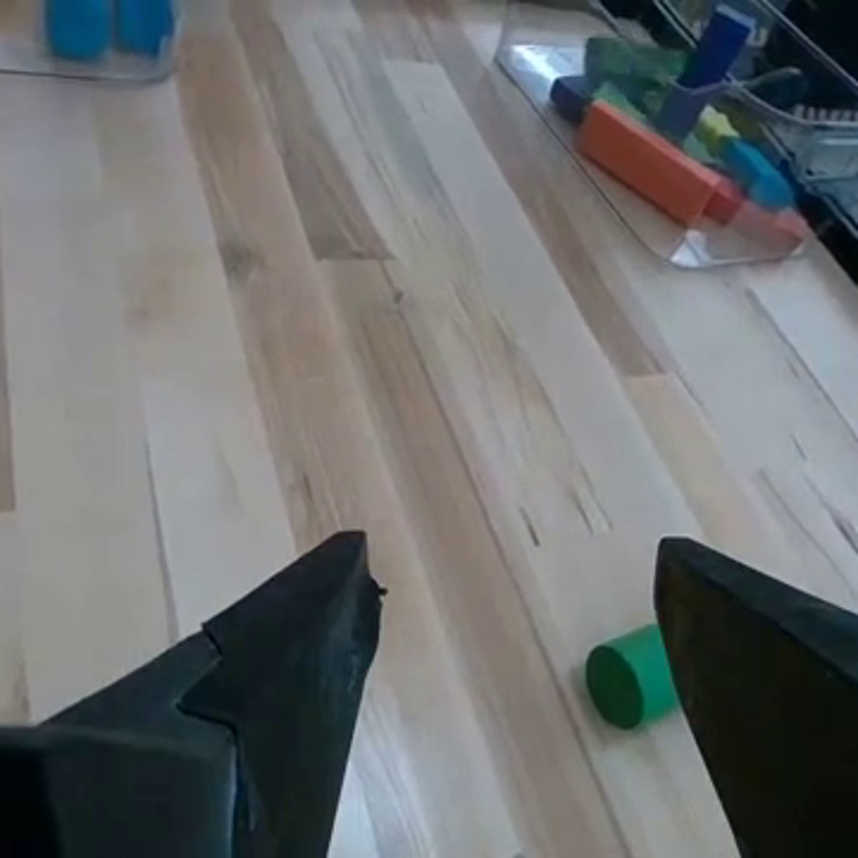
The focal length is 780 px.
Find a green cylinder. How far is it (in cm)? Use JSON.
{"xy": [630, 680], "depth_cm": 25.6}
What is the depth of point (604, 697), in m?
0.27
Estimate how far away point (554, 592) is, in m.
0.30
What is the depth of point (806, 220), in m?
0.53
